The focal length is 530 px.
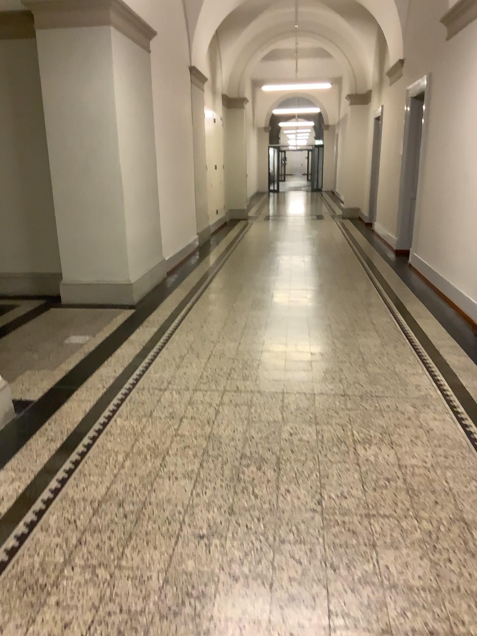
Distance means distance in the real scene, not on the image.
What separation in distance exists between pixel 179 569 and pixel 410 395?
2000mm

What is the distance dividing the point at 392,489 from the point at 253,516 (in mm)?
682

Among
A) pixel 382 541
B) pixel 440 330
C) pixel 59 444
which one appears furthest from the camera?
pixel 440 330

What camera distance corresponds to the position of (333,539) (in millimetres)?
2168

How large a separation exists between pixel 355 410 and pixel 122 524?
5.22 feet

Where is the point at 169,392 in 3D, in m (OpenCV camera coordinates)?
(-0.46, 0.55, 3.55)

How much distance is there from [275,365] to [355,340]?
0.87 meters

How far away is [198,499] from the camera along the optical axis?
243cm

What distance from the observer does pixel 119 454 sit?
281cm

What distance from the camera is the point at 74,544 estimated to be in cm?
216

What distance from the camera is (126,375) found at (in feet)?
12.6

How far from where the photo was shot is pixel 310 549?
2.12 m

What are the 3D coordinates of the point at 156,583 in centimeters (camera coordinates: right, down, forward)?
(-30, 101, 195)

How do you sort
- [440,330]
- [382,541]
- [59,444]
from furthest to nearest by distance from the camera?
1. [440,330]
2. [59,444]
3. [382,541]

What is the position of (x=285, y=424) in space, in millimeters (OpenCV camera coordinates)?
(282, 666, 3094)

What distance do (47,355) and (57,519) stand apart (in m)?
2.15

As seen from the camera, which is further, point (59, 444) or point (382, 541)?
point (59, 444)

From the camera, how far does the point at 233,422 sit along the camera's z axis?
3.14 m

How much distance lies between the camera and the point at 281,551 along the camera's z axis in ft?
6.90

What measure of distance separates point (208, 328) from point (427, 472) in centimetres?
265

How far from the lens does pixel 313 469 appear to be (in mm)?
2643
